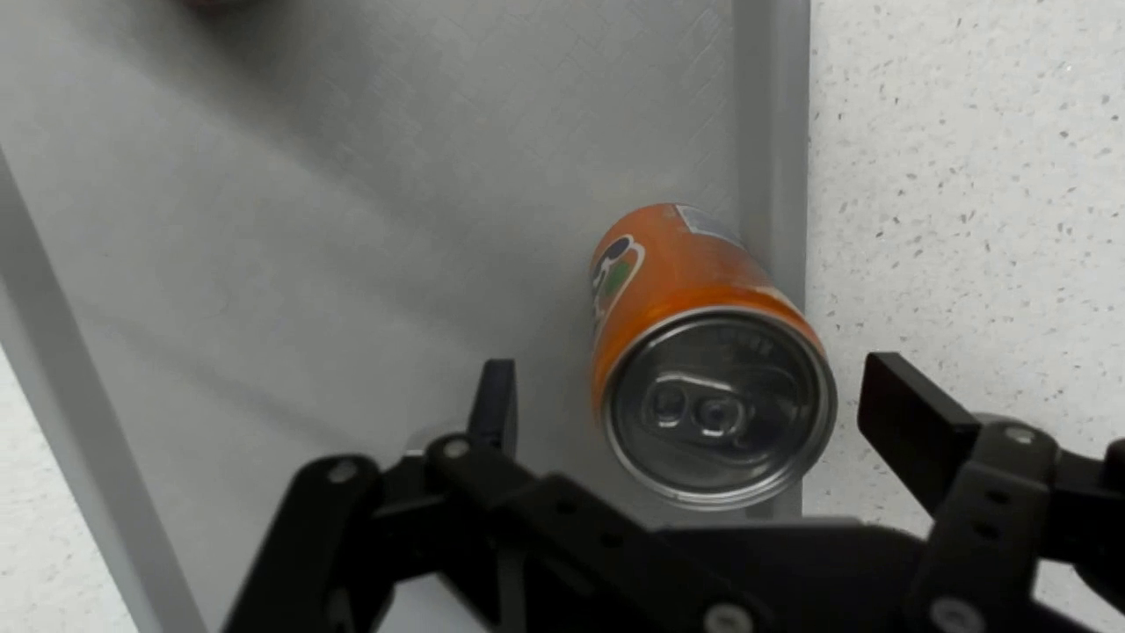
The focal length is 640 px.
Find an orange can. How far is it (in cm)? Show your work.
Position in the image: (703, 360)
Endpoints: (608, 440), (776, 289)
Apparent size = sqrt((776 - 608)^2 + (440 - 289)^2) = 226 px
Actual size: about 5.3 cm
Distance = focal length * actual size / apparent size = 640 * 5.3 / 226 = 15.0 cm
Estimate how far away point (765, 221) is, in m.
0.224
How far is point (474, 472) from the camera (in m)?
0.104
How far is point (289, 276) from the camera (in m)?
0.249
